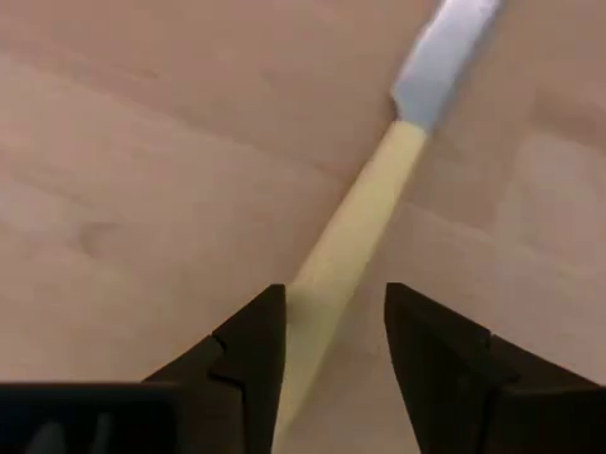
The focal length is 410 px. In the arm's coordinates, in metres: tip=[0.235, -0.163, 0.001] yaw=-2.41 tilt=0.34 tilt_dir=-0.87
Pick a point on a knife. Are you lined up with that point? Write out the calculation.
Knife: pixel (362, 221)
Going straight down, the gripper lands at: (332, 295)
Offset right in the picture ~ 0.008 m
Offset up in the picture ~ 0.021 m
Picture right, in the arm's axes = (cos(yaw), sin(yaw)) = (cos(-2.41), sin(-2.41)) = (-0.744, -0.668)
Picture up, in the arm's axes = (-sin(yaw), cos(yaw)) = (0.668, -0.744)
Move = offset right * picture right + offset up * picture up = 0.008 * (-0.744, -0.668) + 0.021 * (0.668, -0.744) = (0.008, -0.021) m
New position = tip + move = (0.235, -0.163) + (0.008, -0.021) = (0.243, -0.184) m
Distance to move = sqrt(0.008**2 + (-0.021)**2) = 0.022 m
Lined up (within 0.02 m)? 0.022 >= 0.02, so no
